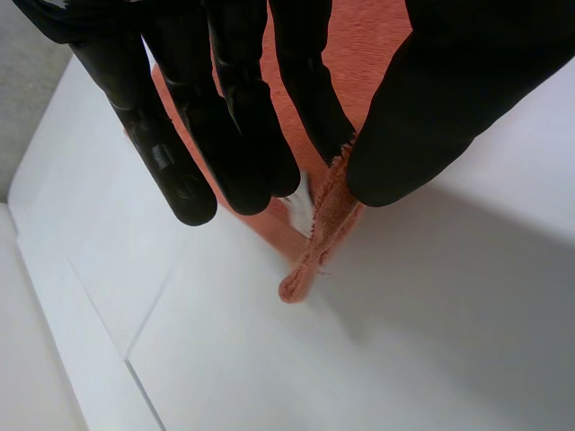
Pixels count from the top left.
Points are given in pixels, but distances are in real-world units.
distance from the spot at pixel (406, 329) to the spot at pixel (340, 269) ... 0.049 metres
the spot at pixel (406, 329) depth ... 0.184 metres
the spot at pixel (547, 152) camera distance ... 0.166 metres
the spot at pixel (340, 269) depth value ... 0.209 metres
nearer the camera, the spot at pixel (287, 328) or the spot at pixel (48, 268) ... the spot at pixel (287, 328)
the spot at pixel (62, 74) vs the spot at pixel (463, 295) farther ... the spot at pixel (62, 74)
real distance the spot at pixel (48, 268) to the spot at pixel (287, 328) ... 0.375 metres
